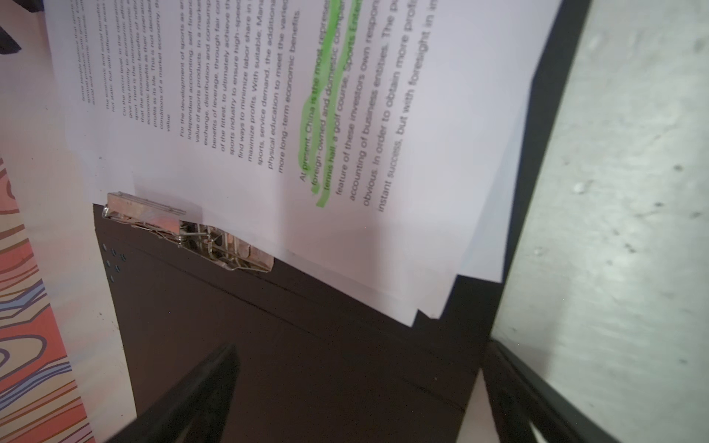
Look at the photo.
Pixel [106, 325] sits 26.4 cm from the camera.
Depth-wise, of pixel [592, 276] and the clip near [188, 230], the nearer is pixel [592, 276].
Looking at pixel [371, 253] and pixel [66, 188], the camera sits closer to pixel [371, 253].
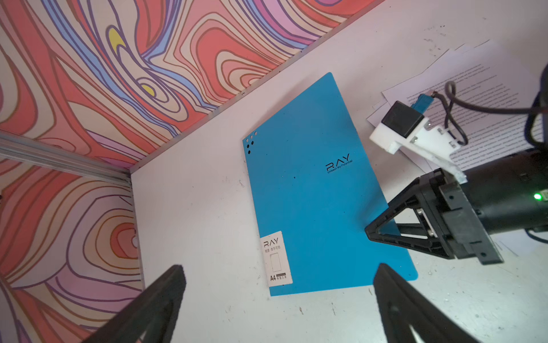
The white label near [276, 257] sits 36.7 cm from the camera.
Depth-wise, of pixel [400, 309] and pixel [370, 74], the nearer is pixel [400, 309].
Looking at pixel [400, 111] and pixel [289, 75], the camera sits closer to pixel [400, 111].
